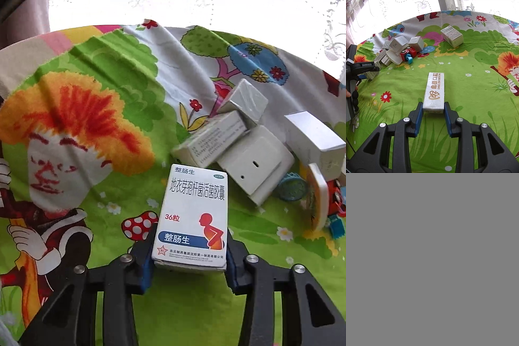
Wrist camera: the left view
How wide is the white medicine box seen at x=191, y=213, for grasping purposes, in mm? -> 40 mm
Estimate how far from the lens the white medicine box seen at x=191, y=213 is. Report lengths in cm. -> 10 cm
